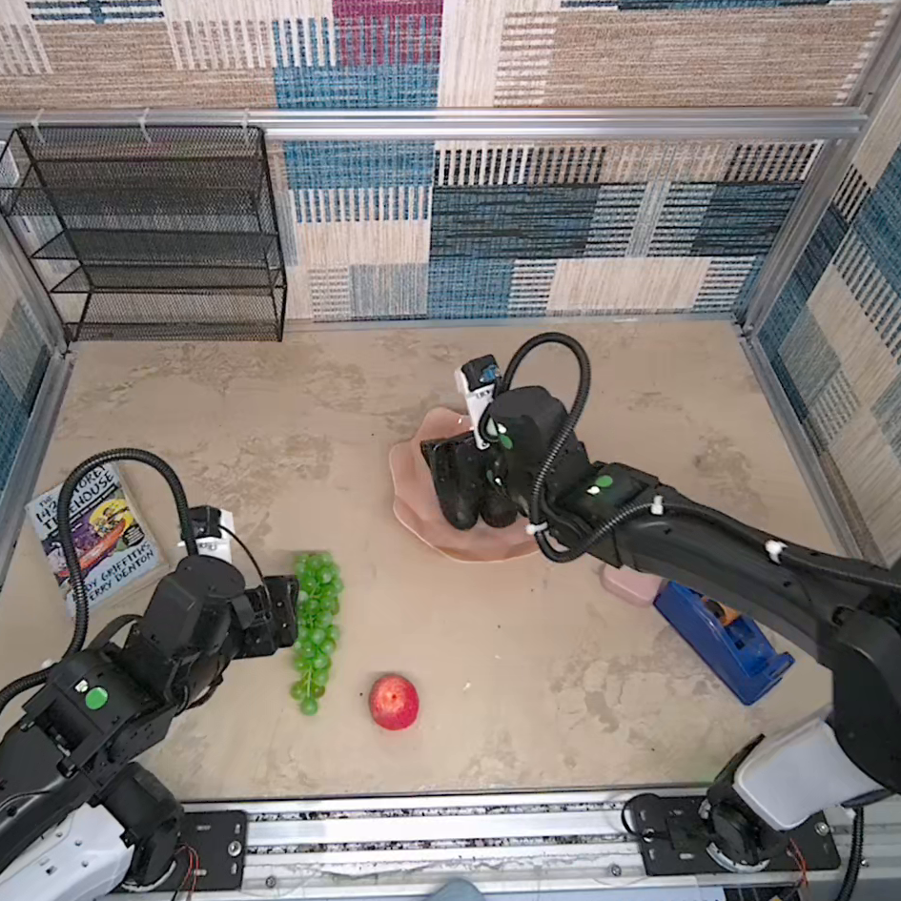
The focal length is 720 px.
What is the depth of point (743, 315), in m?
1.256
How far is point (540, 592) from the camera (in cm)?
93.3
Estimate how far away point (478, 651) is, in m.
0.886
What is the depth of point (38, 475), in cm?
106.4
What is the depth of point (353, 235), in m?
1.139
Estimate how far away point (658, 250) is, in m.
1.172
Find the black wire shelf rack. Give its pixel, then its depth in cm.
(137, 234), 112.9 cm
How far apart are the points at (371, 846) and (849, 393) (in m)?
0.871
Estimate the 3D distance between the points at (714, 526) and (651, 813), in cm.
40.3
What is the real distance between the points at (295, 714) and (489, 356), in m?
0.468
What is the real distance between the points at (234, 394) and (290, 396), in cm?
9.0
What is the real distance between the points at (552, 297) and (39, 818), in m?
1.035
